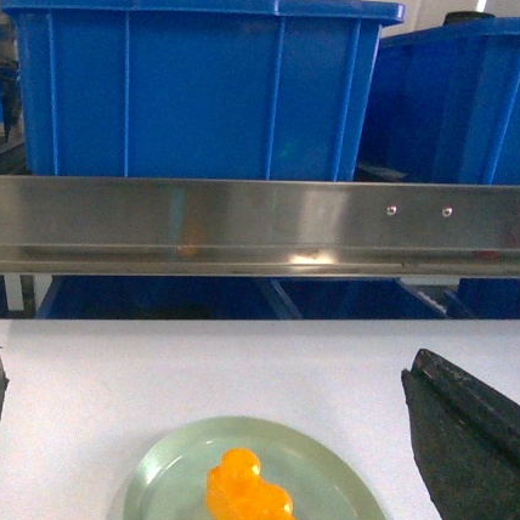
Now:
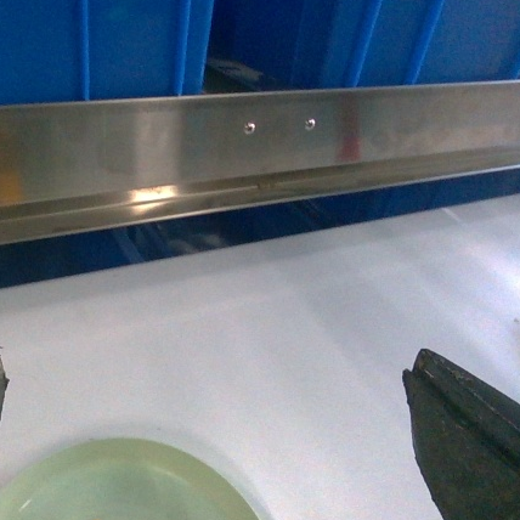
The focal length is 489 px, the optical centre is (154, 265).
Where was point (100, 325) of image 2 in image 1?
[255, 354]
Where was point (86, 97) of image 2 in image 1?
[266, 178]
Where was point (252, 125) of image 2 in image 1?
[393, 208]
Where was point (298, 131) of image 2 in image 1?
[436, 217]
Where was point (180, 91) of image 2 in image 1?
[335, 178]
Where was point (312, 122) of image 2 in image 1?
[449, 210]
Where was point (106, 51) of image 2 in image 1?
[284, 149]
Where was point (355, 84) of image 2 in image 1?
[489, 183]
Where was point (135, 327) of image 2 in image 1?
[283, 361]
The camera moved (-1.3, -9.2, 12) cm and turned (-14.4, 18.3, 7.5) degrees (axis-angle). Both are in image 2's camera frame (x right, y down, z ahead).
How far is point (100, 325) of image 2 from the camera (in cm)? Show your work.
Match in image 1: (255, 354)
Lens distortion: small
Corrected for the turn = (255, 354) rotated by (14.4, -18.3, -7.5) degrees = (99, 226)
Parallax in y = 226 - 325 = -99 px
Pixels from centre = 226 - 265 = -39 px
Depth = (focal length * move down - pixels from centre * move ahead) / parallax = (489 * (-9.2) - (-39) * 12) / (-99) = (-4498.8 - (-468)) / (-99) = -4030.8 / (-99) = 40.7 cm
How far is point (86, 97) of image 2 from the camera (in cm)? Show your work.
Match in image 1: (266, 178)
Lens distortion: small
Corrected for the turn = (266, 178) rotated by (14.4, -18.3, -7.5) degrees = (88, 40)
Parallax in y = 40 - 97 = -57 px
Pixels from centre = 40 - 265 = -225 px
Depth = (focal length * move down - pixels from centre * move ahead) / parallax = (489 * (-9.2) - (-225) * 12) / (-57) = (-4498.8 - (-2700)) / (-57) = -1798.8 / (-57) = 31.6 cm
